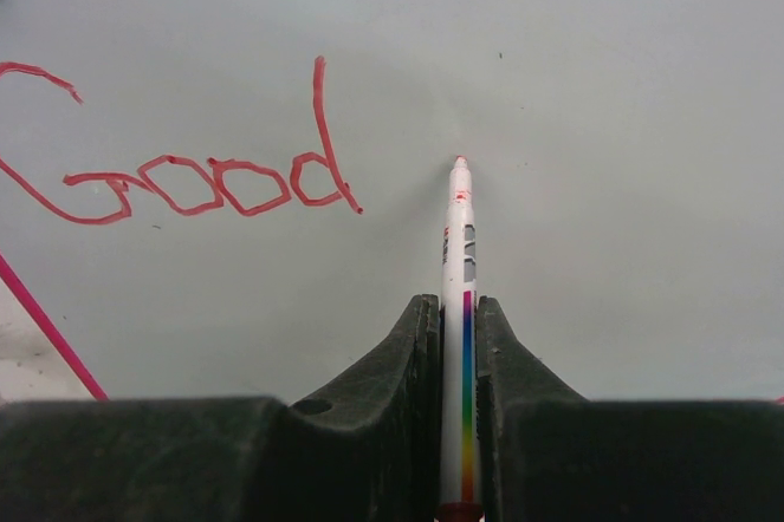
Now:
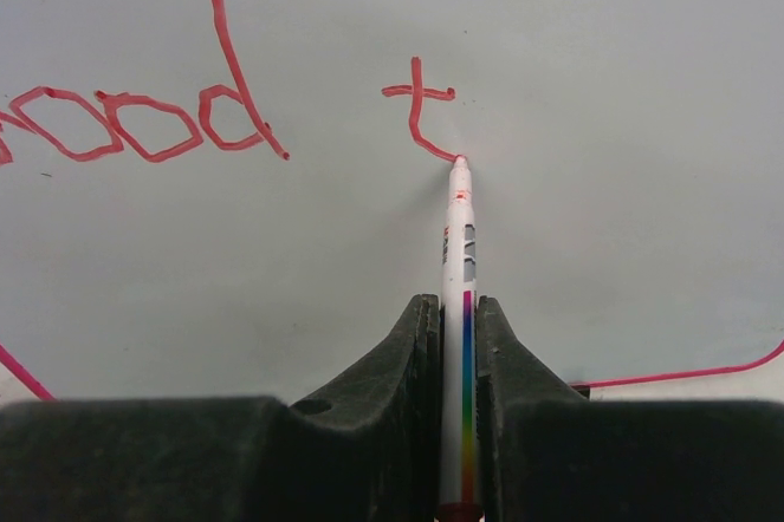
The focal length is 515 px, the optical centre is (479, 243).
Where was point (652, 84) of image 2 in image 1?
[681, 149]
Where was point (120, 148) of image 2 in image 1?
[220, 204]
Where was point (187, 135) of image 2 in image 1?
[278, 193]
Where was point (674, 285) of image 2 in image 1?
[701, 325]
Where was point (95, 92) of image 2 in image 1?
[207, 159]
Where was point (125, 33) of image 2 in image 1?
[239, 111]
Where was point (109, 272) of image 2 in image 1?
[195, 310]
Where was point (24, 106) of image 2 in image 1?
[149, 171]
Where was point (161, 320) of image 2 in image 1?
[233, 354]
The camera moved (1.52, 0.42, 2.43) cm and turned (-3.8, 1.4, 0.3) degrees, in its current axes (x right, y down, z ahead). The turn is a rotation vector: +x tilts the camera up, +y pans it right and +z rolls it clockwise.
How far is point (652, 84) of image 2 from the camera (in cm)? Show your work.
In image 1: (681, 149)
Lens distortion: small
Corrected for the turn = (681, 149) rotated by (3.8, -1.4, -0.3) degrees = (669, 113)
Disparity in y = 113 - 84 = 29 px
Pixels from centre = 113 - 243 = -130 px
Depth = (focal length * move down - pixels from centre * move ahead) / disparity = (515 * 0.42 - (-130) * 2.43) / 29 = (216.3 - (-315.9)) / 29 = 532.2 / 29 = 18.4 cm
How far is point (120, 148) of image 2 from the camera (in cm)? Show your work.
In image 1: (220, 204)
Lens distortion: small
Corrected for the turn = (220, 204) rotated by (3.8, -1.4, -0.3) degrees = (202, 170)
Disparity in x = 202 - 120 = 82 px
Pixels from centre = 202 - 479 = -277 px
Depth = (focal length * move right - pixels from centre * move ahead) / disparity = (515 * 1.52 - (-277) * 2.43) / 82 = (782.8 - (-673.11)) / 82 = 1455.91 / 82 = 17.8 cm
